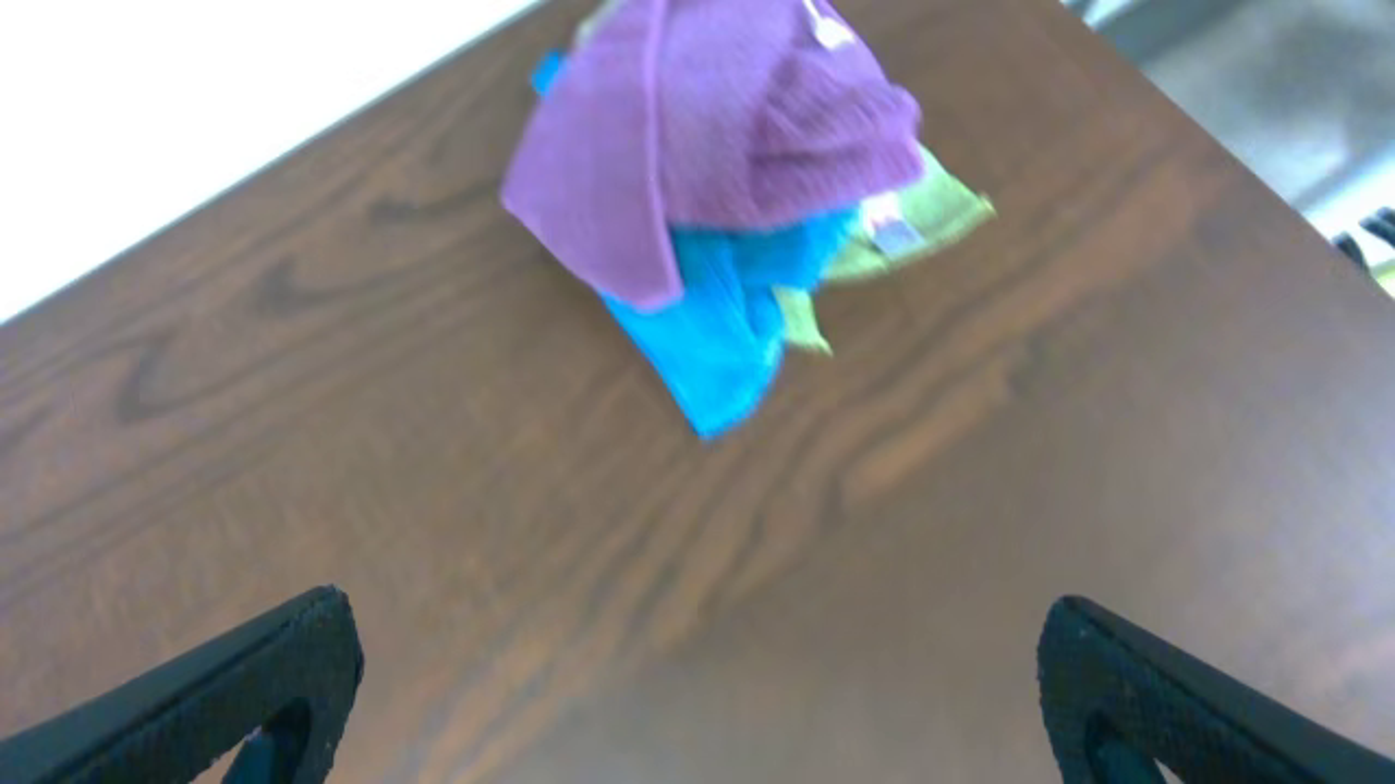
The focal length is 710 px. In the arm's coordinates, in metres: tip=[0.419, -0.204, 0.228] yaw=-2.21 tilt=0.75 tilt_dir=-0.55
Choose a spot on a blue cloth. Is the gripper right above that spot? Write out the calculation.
Blue cloth: pixel (709, 340)
Spot straight below the gripper: (740, 629)
Error right in the image ~ -0.011 m
Error up in the image ~ 0.127 m
Image right, in the arm's axes = (cos(yaw), sin(yaw)) = (cos(-2.21), sin(-2.21)) = (-0.597, -0.803)
Image up, in the arm's axes = (-sin(yaw), cos(yaw)) = (0.803, -0.597)
Move = error right * image right + error up * image up = -0.011 * (-0.597, -0.803) + 0.127 * (0.803, -0.597) = (0.109, -0.067) m
Goal = tip + move = (0.419, -0.204) + (0.109, -0.067) = (0.528, -0.271) m
Distance to move = sqrt(0.109**2 + (-0.067)**2) = 0.128 m
Lined up (within 0.02 m)? 0.128 >= 0.02, so no
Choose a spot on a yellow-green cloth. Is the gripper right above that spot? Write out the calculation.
Yellow-green cloth: pixel (947, 210)
Spot straight below the gripper: (740, 629)
Error right in the image ~ 0.108 m
Error up in the image ~ 0.200 m
Image right, in the arm's axes = (cos(yaw), sin(yaw)) = (cos(-2.21), sin(-2.21)) = (-0.597, -0.803)
Image up, in the arm's axes = (-sin(yaw), cos(yaw)) = (0.803, -0.597)
Move = error right * image right + error up * image up = 0.108 * (-0.597, -0.803) + 0.200 * (0.803, -0.597) = (0.096, -0.206) m
Goal = tip + move = (0.419, -0.204) + (0.096, -0.206) = (0.515, -0.410) m
Distance to move = sqrt(0.096**2 + (-0.206)**2) = 0.227 m
Lined up (within 0.02 m)? 0.227 >= 0.02, so no
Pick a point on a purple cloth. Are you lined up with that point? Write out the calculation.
Purple cloth: pixel (713, 127)
Spot straight below the gripper: (740, 629)
Error right in the image ~ -0.005 m
Error up in the image ~ 0.210 m
Image right, in the arm's axes = (cos(yaw), sin(yaw)) = (cos(-2.21), sin(-2.21)) = (-0.597, -0.803)
Image up, in the arm's axes = (-sin(yaw), cos(yaw)) = (0.803, -0.597)
Move = error right * image right + error up * image up = -0.005 * (-0.597, -0.803) + 0.210 * (0.803, -0.597) = (0.172, -0.121) m
Goal = tip + move = (0.419, -0.204) + (0.172, -0.121) = (0.591, -0.325) m
Distance to move = sqrt(0.172**2 + (-0.121)**2) = 0.210 m
Lined up (within 0.02 m)? 0.210 >= 0.02, so no
